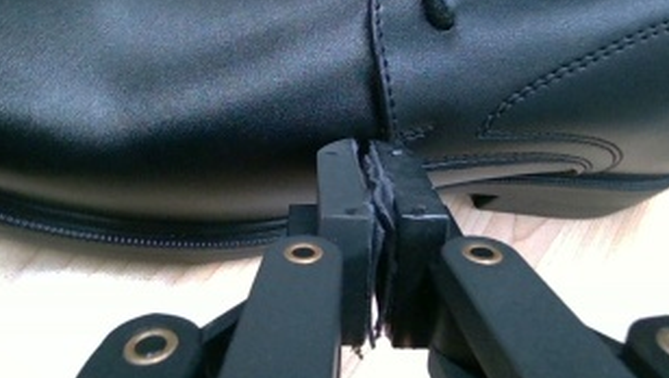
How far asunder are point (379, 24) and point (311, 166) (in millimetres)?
39

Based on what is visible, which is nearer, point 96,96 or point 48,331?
point 96,96

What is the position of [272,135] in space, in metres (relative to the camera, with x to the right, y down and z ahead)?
(-0.014, -0.012, 0.102)

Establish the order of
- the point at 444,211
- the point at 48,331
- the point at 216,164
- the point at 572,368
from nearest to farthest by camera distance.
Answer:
the point at 572,368
the point at 444,211
the point at 216,164
the point at 48,331

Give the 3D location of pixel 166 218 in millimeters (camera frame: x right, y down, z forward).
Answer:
(-42, 7, 116)

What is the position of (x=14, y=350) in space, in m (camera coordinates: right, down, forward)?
(-0.082, 0.042, 0.118)

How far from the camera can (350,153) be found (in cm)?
10.1

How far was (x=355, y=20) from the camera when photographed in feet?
0.376

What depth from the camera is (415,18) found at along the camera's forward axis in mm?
117

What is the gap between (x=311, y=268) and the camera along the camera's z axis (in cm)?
6.9

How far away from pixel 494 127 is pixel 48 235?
0.399 ft

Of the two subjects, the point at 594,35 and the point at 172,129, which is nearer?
the point at 172,129

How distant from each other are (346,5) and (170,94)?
1.88 inches

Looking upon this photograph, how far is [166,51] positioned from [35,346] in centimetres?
8.5

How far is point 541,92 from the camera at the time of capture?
12.3 centimetres

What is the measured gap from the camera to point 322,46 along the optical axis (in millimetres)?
101

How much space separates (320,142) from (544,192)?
0.093 m

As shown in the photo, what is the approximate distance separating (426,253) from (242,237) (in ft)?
0.197

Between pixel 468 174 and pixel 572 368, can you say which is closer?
pixel 572 368

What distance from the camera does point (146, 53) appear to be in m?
0.097

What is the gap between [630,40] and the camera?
4.72 inches

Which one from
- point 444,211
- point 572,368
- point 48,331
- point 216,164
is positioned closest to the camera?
point 572,368

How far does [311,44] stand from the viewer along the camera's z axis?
101 mm
